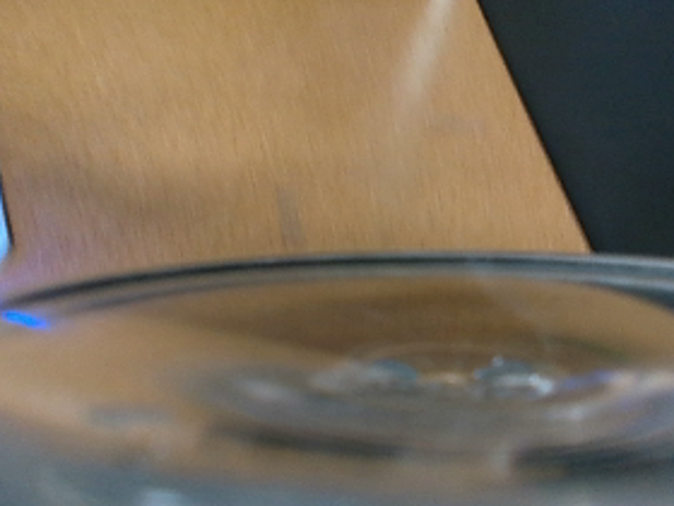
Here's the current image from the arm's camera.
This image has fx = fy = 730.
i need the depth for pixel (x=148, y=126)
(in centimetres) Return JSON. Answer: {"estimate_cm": 48.1}
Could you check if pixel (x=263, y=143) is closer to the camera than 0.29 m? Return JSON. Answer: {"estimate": false}
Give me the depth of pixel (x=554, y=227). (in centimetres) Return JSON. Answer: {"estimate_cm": 49.3}
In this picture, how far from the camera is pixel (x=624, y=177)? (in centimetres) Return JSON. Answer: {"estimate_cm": 50.3}
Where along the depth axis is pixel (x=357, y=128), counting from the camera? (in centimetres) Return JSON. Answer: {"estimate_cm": 51.3}
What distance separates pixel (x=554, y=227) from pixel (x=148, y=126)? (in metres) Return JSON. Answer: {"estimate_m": 0.276}
